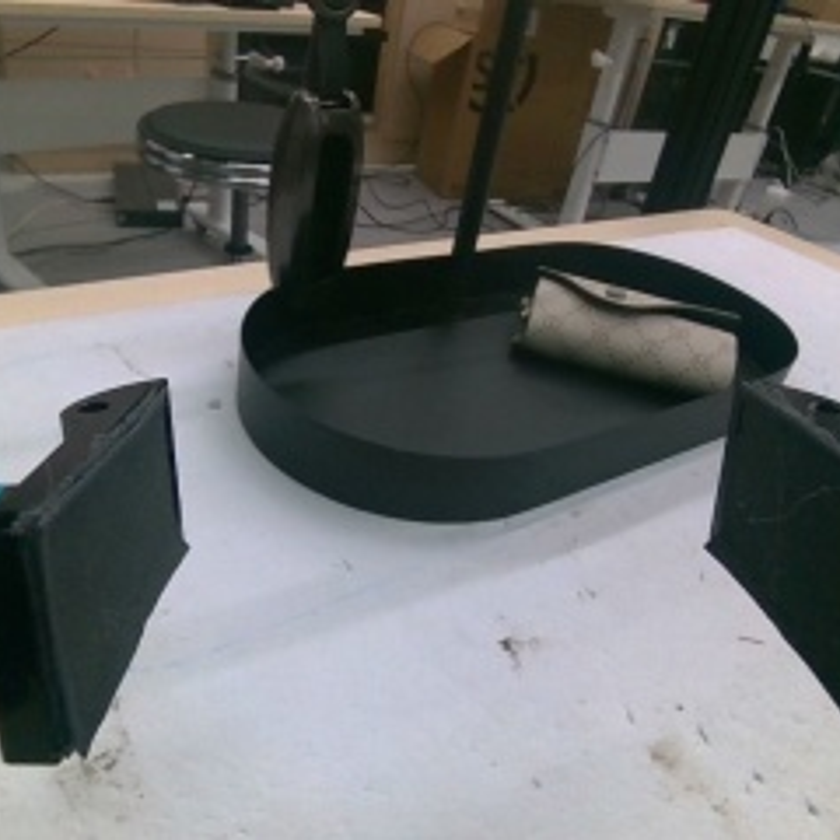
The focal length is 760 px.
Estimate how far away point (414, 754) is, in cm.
19.4
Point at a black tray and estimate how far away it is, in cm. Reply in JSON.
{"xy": [435, 428], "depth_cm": 32.4}
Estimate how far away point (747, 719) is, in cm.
21.9
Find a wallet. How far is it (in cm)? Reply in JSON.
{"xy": [652, 341], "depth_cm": 37.2}
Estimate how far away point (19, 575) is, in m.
0.07
